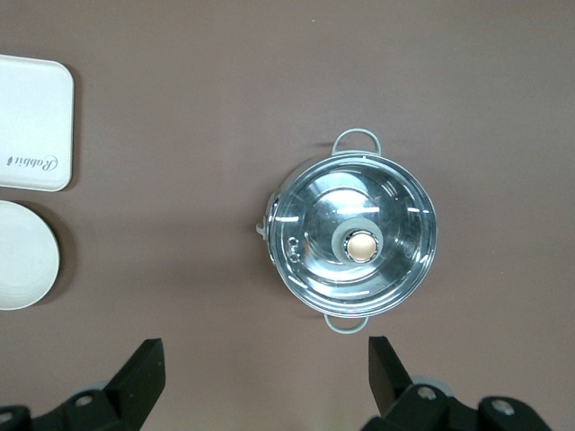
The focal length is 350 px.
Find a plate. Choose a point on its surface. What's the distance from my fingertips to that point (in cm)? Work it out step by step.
Where the fingertips would meet: pixel (266, 343), depth ≈ 16.4 cm
Plate: pixel (29, 244), depth ≈ 61.6 cm
Ahead = object depth − fingertip depth = 61.6 − 16.4 = 45.2 cm
Right of the fingertips ≈ -45.6 cm
Down from the fingertips ≈ -1.0 cm
Distance = √(ahead² + right² + down²) = √(45.2² + (-45.6)² + (-1.0)²) = 64.2 cm
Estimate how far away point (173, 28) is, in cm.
58.1
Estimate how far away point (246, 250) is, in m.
0.634
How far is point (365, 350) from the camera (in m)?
0.662
